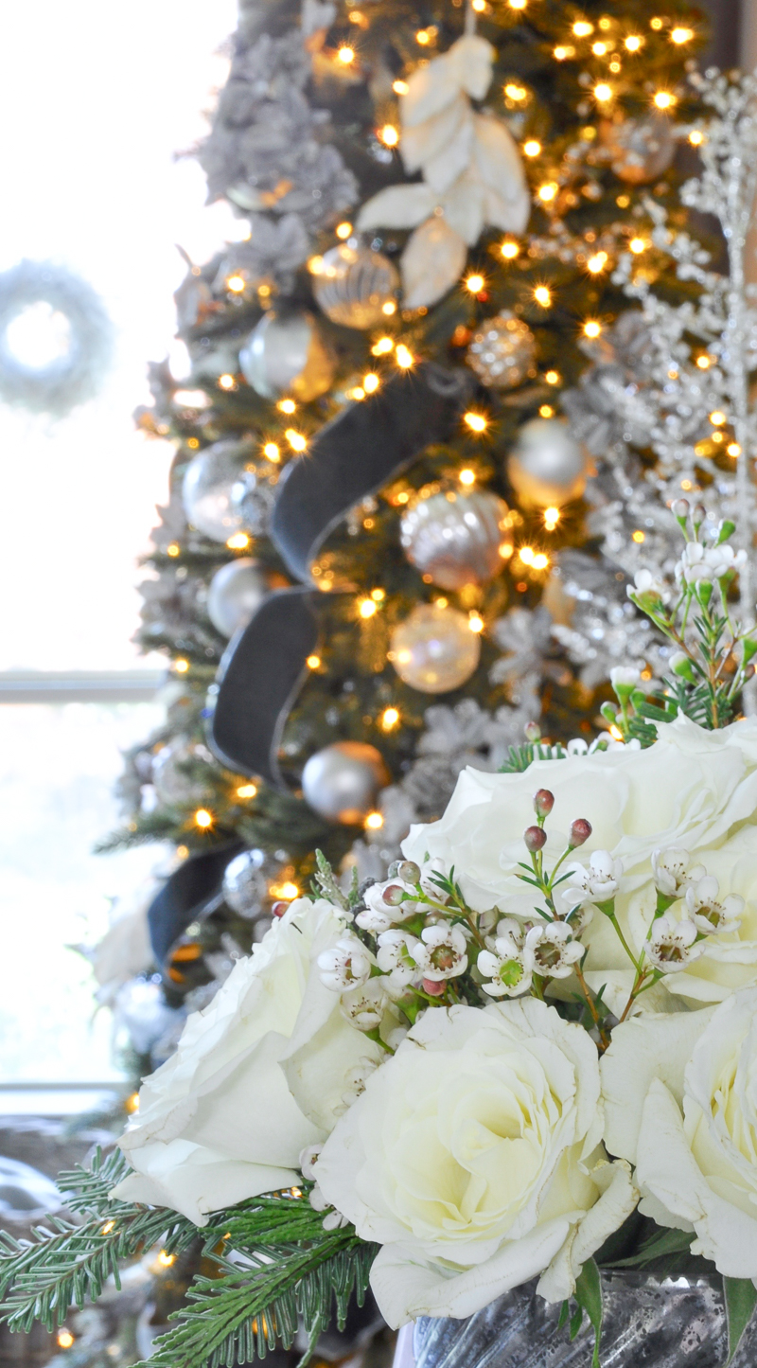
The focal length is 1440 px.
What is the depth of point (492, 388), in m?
1.464
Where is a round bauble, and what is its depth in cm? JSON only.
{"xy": [457, 537], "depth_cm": 133.1}
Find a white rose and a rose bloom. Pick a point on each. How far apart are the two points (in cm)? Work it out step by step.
White rose: pixel (248, 1078), depth ≈ 42.2 cm
Rose bloom: pixel (477, 1161), depth ≈ 38.8 cm
Difference across the image ≈ 6.6 cm
Depth difference = 42.2 - 38.8 = 3.4 cm
Total distance = √(difference across the image² + depth difference²) = √(6.6² + 3.4²) = 7.4 cm
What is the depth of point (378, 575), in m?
1.479
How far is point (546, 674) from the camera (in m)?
1.425
